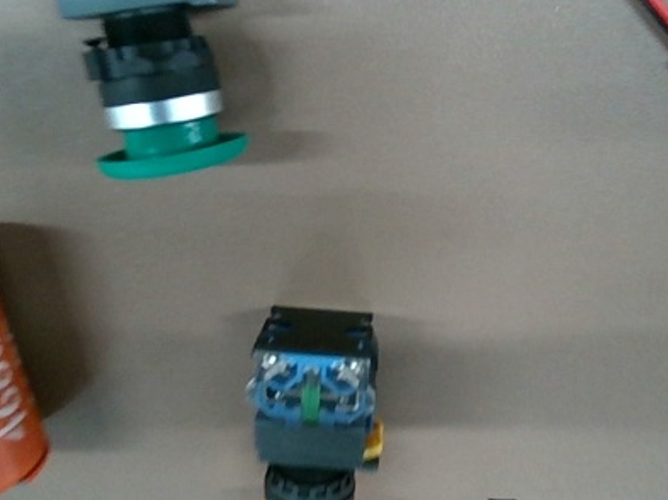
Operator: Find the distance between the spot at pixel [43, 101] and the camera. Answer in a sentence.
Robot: The depth is 18.8 cm.
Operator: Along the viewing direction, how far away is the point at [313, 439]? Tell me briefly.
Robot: Roughly 19.1 cm from the viewpoint.
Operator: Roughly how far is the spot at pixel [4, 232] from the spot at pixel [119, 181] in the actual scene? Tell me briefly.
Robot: Roughly 4.3 cm in a straight line.
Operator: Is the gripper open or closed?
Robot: I can't tell, because the gripper's fingers can't be clearly seen in the photo.
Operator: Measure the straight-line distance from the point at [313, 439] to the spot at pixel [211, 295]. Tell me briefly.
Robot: Somewhere around 5.5 cm.
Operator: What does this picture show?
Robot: It shows two industrial push-button or switch parts lying on a plain brownish-grey surface, with an orange-red object partly in view at the left edge.
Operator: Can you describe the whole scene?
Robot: A plain brownish-grey surface holds a few separate items. Near the top left is a part with a wide green cap and a silver ring, and at the bottom centre is a black and blue switch part with a bit of yellow on its side. An orange-red object with white lettering is cut off at the left edge, and a small bit of something red shows in the top right corner.
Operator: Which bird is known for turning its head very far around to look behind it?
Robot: An owl
